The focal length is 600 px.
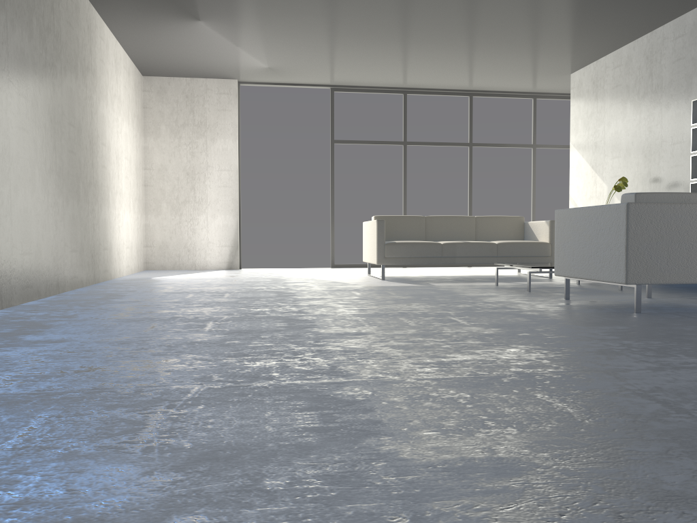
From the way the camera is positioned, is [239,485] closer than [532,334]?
Yes

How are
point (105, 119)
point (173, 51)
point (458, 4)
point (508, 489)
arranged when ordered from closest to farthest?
point (508, 489) → point (458, 4) → point (105, 119) → point (173, 51)

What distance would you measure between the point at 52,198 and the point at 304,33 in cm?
310

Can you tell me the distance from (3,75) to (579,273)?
11.8 feet

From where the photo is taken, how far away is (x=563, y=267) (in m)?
3.87

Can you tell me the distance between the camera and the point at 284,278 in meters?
6.23

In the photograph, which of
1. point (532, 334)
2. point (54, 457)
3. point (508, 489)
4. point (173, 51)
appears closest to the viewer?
point (508, 489)

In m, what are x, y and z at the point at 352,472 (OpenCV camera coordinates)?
(0.01, 0.36, 1.04)

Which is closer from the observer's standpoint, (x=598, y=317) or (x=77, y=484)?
(x=77, y=484)

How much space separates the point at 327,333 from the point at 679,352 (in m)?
1.34

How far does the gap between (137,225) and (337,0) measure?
372 centimetres

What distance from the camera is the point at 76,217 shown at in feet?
16.1

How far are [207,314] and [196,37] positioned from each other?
13.5 ft

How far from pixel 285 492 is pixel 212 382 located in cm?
79

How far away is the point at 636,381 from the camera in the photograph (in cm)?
170

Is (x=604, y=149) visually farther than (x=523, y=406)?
Yes

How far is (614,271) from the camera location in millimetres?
3318

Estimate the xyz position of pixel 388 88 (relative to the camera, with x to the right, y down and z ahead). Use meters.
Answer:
(0.56, -2.38, 8.34)

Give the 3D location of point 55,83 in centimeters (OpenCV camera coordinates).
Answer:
(-214, -130, 441)

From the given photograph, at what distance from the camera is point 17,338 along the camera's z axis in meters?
2.44

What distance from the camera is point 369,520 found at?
2.82 ft

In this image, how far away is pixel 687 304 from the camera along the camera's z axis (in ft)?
12.1

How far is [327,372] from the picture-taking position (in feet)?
5.94
